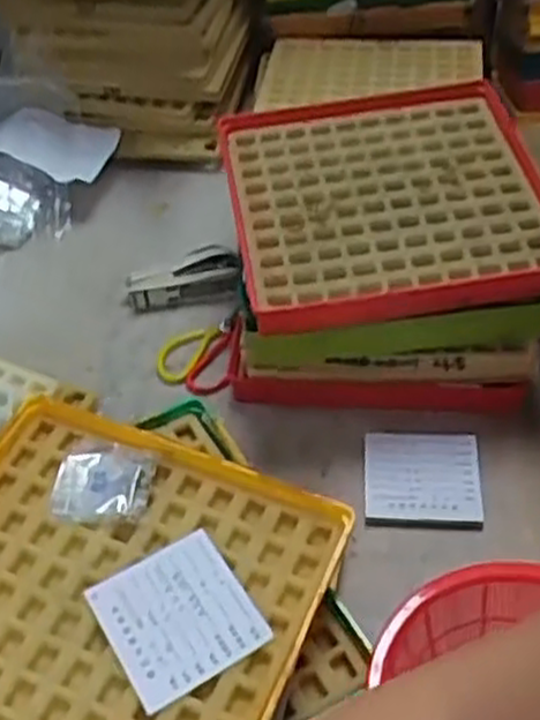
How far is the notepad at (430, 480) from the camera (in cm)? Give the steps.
Edges: (363, 480), (481, 480)
True size: about 10.0 cm
Apparent size = 481 - 363 = 118 px
Focal length: about 890 px
Distance from the camera = focal length * true size / apparent size = 890 * 10.0 / 118 = 75.4 cm
